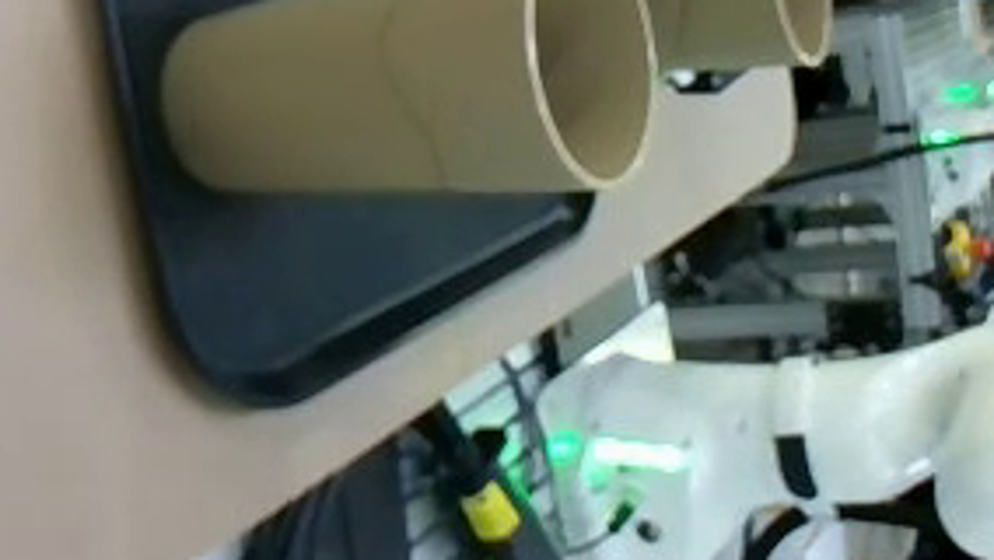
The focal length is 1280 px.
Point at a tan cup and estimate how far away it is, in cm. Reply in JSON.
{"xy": [474, 68], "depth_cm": 36.0}
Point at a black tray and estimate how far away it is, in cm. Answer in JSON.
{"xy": [288, 288], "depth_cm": 49.4}
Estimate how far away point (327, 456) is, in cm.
50.3
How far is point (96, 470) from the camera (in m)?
0.397
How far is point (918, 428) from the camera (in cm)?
88.6
